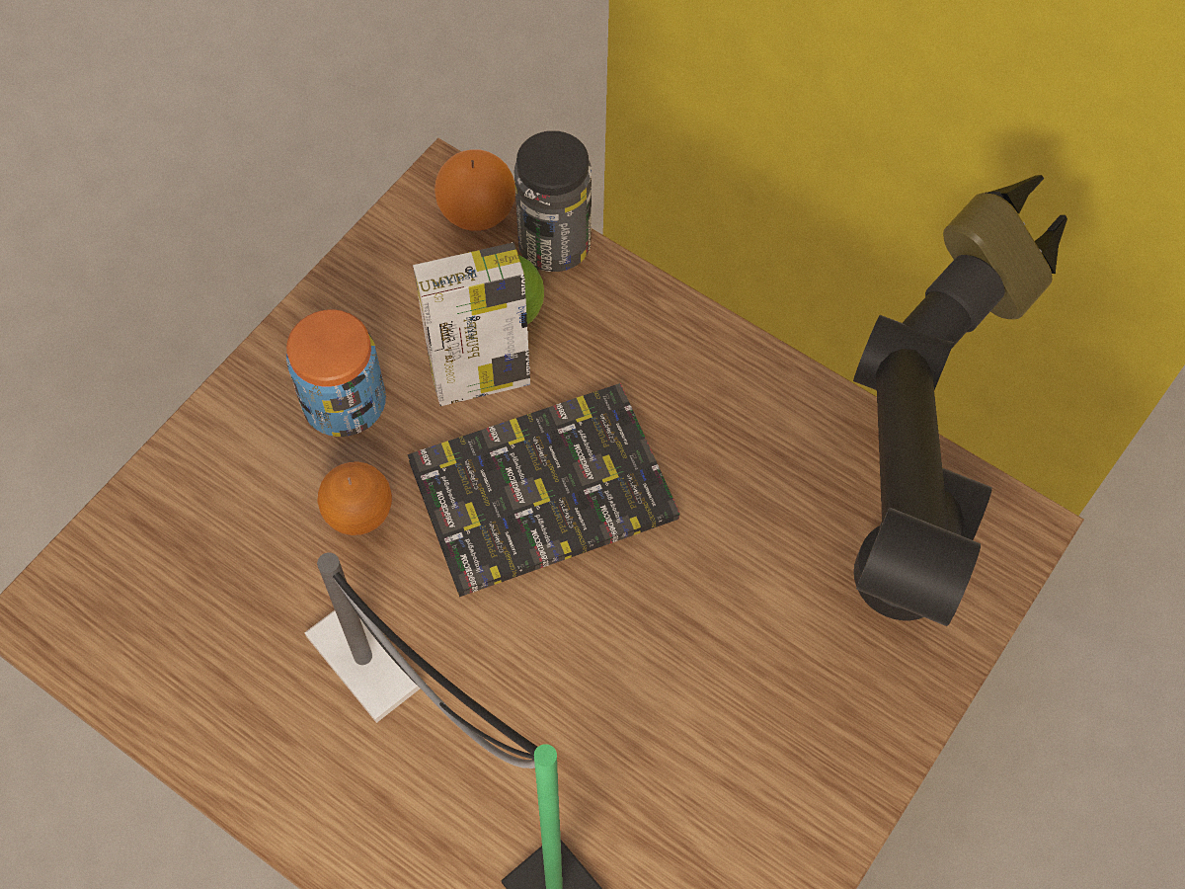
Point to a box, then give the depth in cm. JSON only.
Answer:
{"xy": [475, 322], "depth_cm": 135.7}

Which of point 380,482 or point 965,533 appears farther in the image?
point 380,482

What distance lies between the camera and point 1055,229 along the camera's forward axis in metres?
1.479

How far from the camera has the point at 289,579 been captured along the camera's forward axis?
138.7 centimetres

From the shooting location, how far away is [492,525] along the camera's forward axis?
139.9cm

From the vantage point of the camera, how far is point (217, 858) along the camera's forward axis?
7.054 ft

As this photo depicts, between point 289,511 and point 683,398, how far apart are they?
39.2 centimetres

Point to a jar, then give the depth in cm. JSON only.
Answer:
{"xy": [336, 372], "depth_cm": 136.1}

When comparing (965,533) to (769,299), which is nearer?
(965,533)

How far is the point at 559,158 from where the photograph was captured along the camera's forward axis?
1433mm

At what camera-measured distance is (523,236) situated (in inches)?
59.40

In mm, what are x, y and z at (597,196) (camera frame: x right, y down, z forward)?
(10, -440, 2688)

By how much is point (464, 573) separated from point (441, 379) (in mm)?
187

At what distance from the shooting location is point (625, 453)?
143.4 cm

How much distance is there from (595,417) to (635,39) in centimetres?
62.3

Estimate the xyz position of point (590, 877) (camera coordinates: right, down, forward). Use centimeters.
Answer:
(-0.2, 35.7, 125.2)

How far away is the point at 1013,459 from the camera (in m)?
2.050

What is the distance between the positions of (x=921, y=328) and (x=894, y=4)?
37.6 centimetres

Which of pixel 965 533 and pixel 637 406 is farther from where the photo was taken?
pixel 637 406
